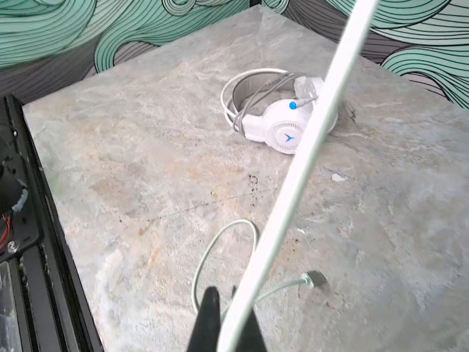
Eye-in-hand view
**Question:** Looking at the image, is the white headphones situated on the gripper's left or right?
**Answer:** right

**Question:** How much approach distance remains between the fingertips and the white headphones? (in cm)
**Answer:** 35.8 cm

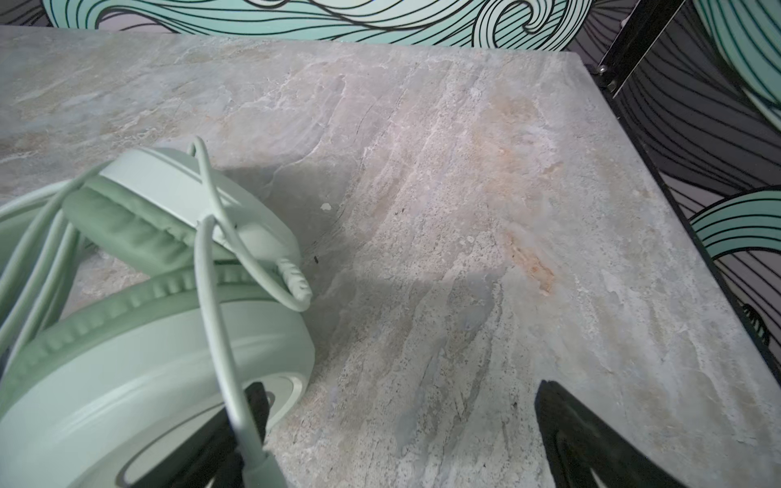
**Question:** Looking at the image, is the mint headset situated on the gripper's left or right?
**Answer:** left

